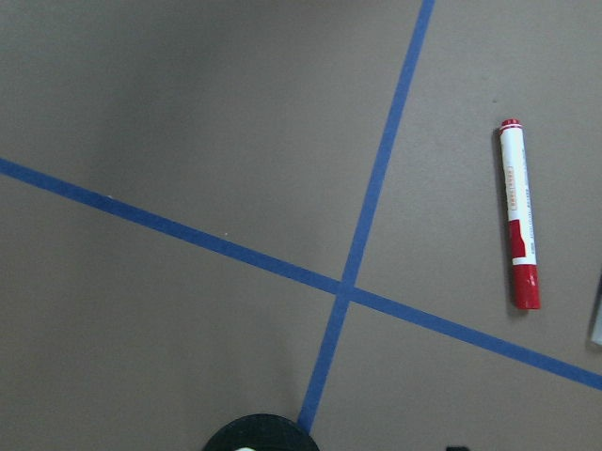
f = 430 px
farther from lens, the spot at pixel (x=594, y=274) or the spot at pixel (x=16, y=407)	The spot at pixel (x=594, y=274).
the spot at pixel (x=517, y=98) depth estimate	0.335 m.
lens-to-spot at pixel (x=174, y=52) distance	0.321 m.
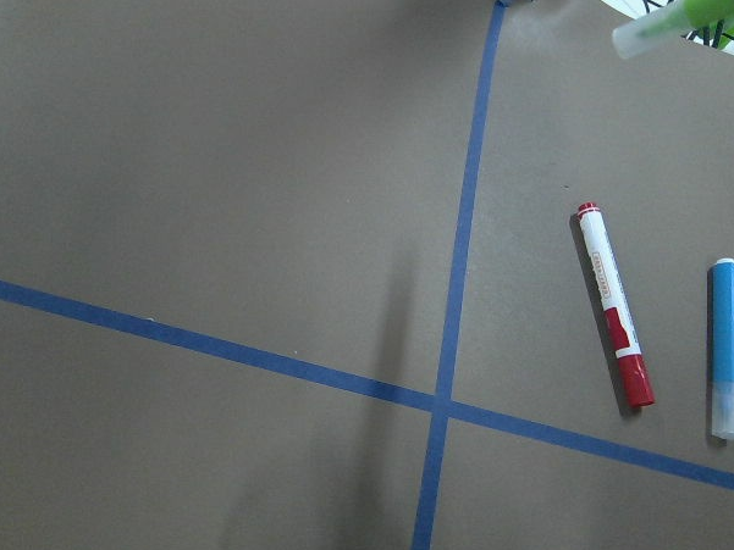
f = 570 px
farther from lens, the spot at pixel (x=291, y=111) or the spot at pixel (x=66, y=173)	The spot at pixel (x=291, y=111).
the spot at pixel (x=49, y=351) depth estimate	0.297 m.
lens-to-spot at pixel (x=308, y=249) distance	0.353 m.
